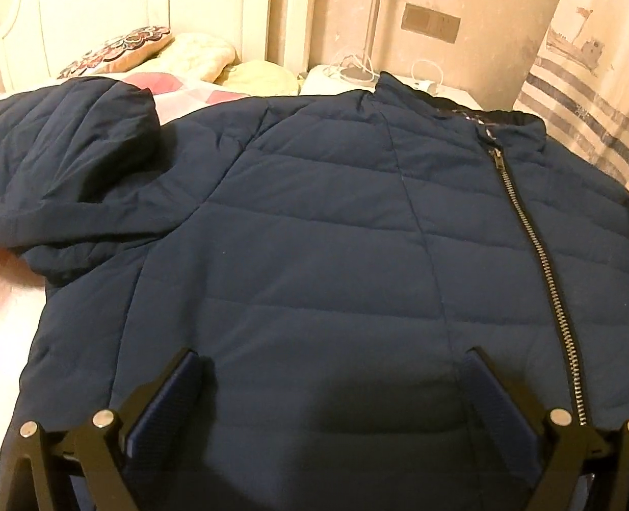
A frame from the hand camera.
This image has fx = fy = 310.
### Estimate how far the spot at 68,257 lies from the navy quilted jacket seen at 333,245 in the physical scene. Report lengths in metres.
0.130 m.

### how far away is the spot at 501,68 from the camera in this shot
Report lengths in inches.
30.2 in.

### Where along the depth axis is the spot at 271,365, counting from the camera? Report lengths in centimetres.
10.7 cm.

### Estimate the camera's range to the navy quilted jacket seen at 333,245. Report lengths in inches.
5.8 in.

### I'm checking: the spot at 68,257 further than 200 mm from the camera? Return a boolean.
False

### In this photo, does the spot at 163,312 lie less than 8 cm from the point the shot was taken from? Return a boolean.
False

